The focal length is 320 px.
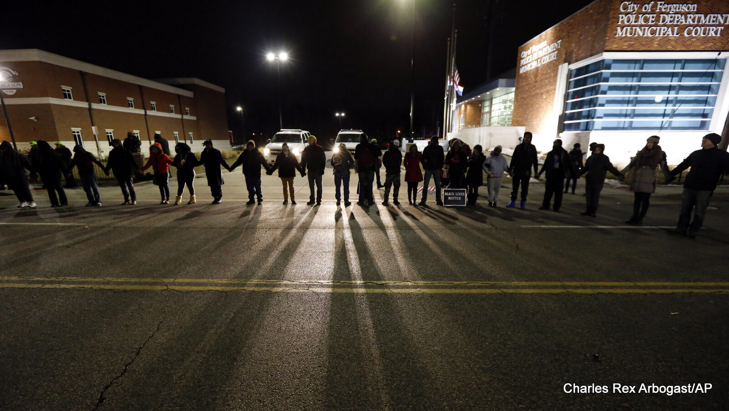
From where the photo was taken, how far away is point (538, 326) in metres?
3.40

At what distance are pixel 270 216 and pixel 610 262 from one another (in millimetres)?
6959

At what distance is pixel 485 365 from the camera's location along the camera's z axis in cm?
280

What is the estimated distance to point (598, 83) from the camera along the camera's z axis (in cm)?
1983

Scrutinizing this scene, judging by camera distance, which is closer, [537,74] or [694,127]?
[694,127]

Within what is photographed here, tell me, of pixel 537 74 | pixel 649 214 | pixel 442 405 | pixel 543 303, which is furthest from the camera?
pixel 537 74

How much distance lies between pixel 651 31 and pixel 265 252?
24756mm

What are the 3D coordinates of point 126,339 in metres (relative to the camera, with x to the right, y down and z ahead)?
(-2.34, 1.31, 3.17)

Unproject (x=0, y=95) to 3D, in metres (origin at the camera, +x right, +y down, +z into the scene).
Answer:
(-22.69, -6.87, 20.16)

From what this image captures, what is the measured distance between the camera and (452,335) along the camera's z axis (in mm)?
3232

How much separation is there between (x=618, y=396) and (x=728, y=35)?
1058 inches

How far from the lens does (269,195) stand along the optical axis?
11.1 meters

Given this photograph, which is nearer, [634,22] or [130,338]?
[130,338]

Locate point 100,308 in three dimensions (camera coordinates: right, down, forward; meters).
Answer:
(-3.06, 1.19, 3.75)

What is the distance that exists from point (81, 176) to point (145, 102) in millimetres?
38672

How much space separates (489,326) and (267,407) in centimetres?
228

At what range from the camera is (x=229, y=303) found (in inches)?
152

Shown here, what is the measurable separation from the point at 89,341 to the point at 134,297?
919 millimetres

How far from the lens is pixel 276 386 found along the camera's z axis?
2.55m

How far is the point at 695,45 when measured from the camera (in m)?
18.5

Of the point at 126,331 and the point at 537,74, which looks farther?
the point at 537,74

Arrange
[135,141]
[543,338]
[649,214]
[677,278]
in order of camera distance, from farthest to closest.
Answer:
[135,141] → [649,214] → [677,278] → [543,338]

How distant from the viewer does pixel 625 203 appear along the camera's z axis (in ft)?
32.3
